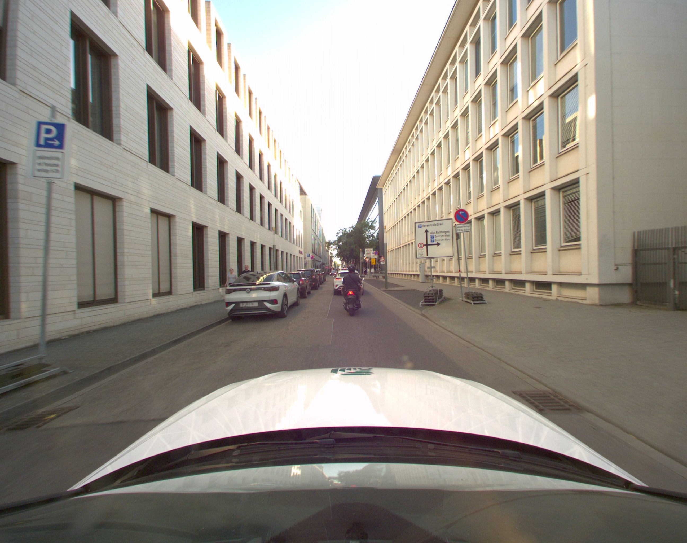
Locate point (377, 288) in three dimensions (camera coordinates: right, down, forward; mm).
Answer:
(2240, 1410, 20138)

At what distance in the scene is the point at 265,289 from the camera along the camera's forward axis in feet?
25.9

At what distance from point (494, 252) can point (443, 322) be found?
25.0 feet

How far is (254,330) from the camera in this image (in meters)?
6.87

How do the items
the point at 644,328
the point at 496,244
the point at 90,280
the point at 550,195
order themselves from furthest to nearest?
the point at 496,244 → the point at 550,195 → the point at 90,280 → the point at 644,328

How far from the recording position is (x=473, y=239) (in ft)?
47.1

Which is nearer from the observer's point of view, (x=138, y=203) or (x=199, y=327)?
(x=199, y=327)

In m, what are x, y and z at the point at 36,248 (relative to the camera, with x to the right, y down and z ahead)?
(-6.44, -0.43, 5.31)

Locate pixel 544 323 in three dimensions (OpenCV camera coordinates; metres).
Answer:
(4.81, 1.29, 6.31)

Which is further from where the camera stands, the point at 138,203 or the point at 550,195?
the point at 550,195

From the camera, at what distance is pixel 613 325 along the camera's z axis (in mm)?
5598

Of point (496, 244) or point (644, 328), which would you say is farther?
point (496, 244)

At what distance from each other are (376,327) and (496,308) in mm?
4399

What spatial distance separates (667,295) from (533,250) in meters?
3.97

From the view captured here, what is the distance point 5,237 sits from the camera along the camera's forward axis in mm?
5044

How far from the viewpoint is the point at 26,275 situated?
16.9 feet

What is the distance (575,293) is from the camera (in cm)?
850

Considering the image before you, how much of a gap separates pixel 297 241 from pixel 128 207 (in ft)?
102

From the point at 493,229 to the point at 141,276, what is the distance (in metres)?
14.8

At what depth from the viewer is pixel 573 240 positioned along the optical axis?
8.92 meters

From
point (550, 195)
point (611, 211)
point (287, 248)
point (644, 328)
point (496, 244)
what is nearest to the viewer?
point (644, 328)

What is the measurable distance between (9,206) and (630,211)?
596 inches

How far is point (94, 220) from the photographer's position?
6851mm
